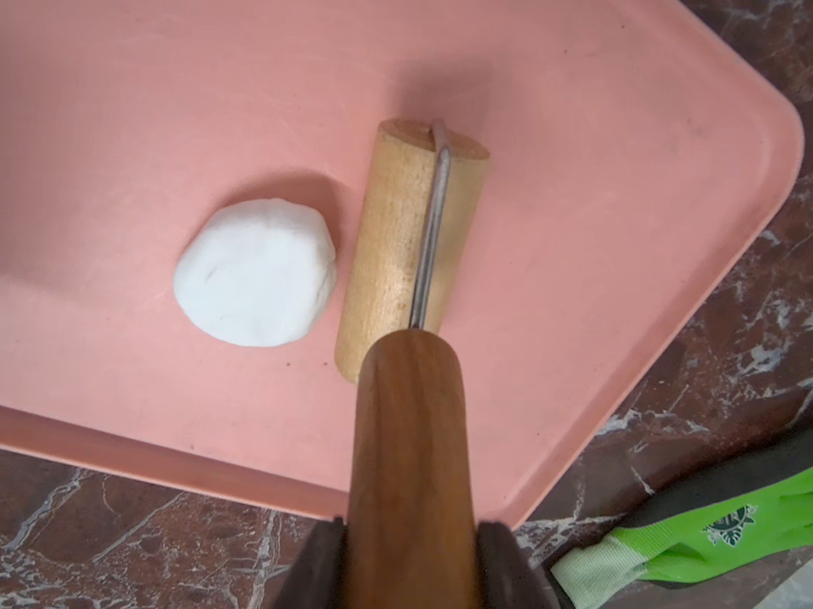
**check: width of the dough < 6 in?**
Yes.

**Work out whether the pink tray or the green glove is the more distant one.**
The green glove.

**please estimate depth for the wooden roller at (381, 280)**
Around 6.5 in.

